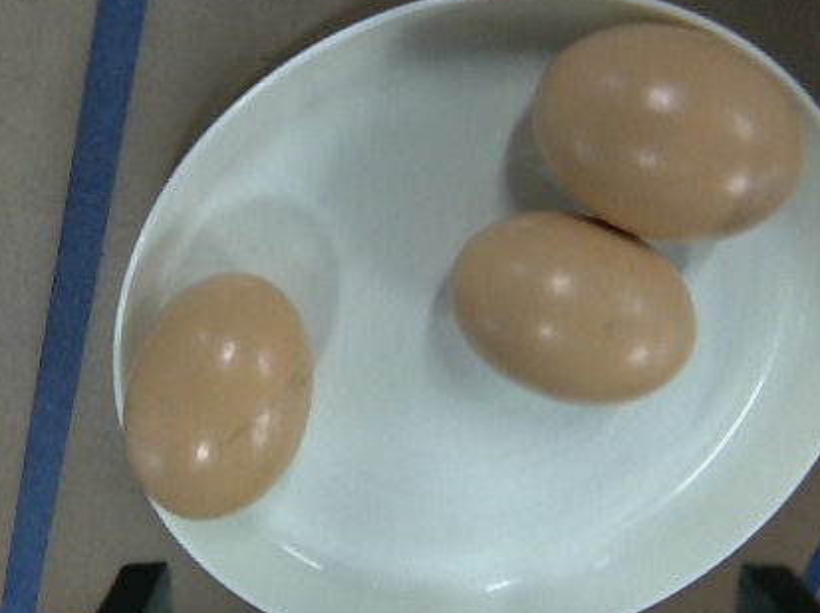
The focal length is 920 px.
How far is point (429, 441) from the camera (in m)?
0.250
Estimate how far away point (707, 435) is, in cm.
25.5
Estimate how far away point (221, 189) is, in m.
0.205
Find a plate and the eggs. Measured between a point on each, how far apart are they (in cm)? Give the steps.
Plate: pixel (747, 465), depth ≈ 25.4 cm
Eggs: pixel (576, 306), depth ≈ 18.9 cm
Gap in the image plane ≈ 7.7 cm
Depth gap = 25.4 - 18.9 = 6.5 cm
Total distance = √(gap in the image plane² + depth gap²) = √(7.7² + 6.5²) = 10.1 cm
